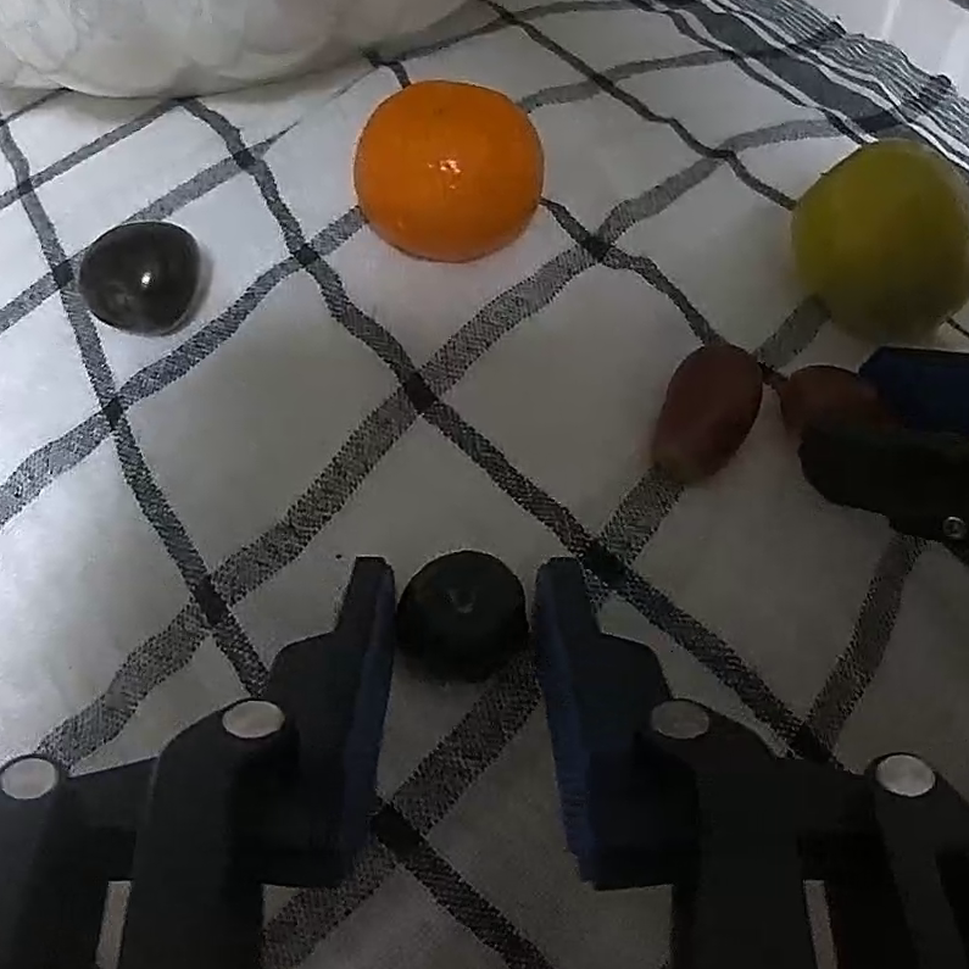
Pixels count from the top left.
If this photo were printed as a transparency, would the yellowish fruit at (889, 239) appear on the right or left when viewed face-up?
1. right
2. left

1.

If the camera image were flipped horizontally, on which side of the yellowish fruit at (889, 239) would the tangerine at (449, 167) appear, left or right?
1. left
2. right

2.

